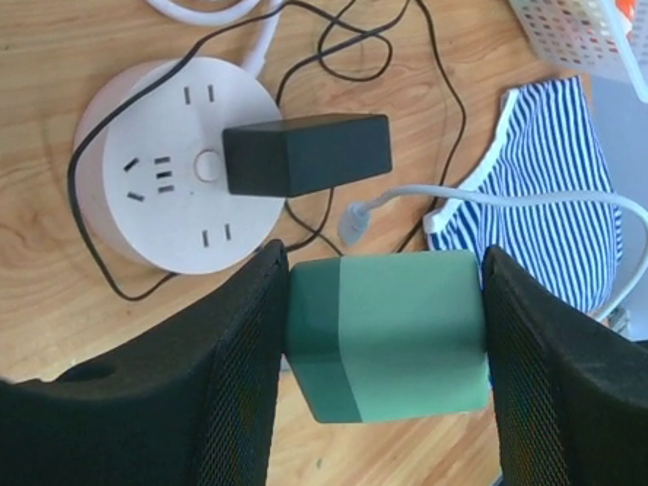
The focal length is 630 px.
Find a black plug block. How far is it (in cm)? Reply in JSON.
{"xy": [301, 155], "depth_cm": 27.5}
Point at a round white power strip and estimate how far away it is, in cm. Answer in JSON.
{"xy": [159, 206], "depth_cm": 27.3}
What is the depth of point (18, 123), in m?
0.254
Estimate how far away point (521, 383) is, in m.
0.096
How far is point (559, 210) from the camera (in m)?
0.601
